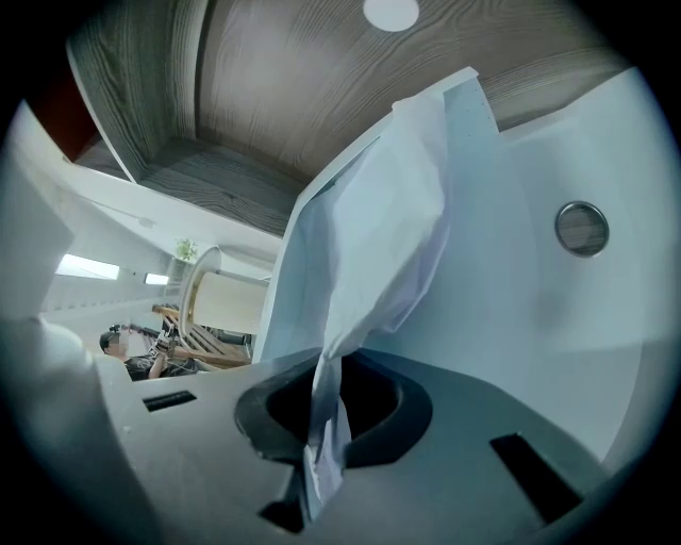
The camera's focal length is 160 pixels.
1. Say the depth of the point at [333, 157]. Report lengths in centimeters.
23.3 cm.
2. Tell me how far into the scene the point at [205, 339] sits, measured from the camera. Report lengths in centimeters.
Approximately 251.8 cm.
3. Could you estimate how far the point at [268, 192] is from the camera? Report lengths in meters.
Its depth is about 0.265 m.
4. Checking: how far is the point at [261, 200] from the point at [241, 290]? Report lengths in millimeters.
Estimated: 664 mm.
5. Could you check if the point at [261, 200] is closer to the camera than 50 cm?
yep
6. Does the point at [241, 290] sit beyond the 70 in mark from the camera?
nope
